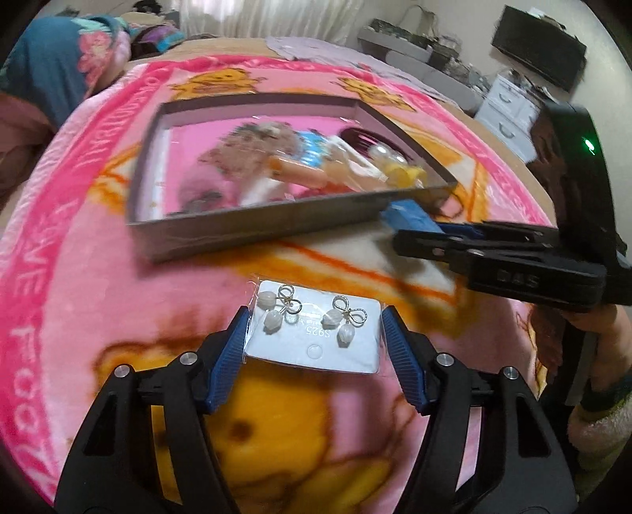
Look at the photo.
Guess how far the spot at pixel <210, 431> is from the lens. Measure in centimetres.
I'd estimate 9.0 centimetres.
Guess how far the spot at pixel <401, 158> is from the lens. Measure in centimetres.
I'd estimate 23.1 centimetres.
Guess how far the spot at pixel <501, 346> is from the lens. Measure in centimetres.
I'd estimate 15.2 centimetres.
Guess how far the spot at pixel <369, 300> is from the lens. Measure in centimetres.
I'd estimate 12.1 centimetres.
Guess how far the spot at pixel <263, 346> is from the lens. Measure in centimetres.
I'd estimate 10.2 centimetres.
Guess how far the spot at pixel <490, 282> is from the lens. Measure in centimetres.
I'd estimate 9.2 centimetres.
